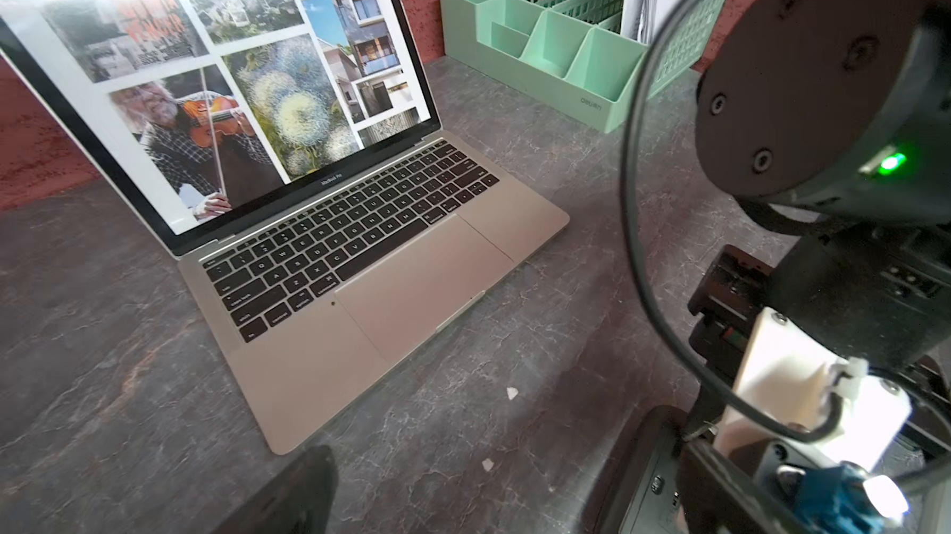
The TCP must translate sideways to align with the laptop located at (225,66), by 246 millimeters to the left.
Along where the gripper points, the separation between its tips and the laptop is 287 millimeters.
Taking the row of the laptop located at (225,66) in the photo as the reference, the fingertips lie below it.
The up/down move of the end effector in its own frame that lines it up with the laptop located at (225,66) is 86 millimeters up.
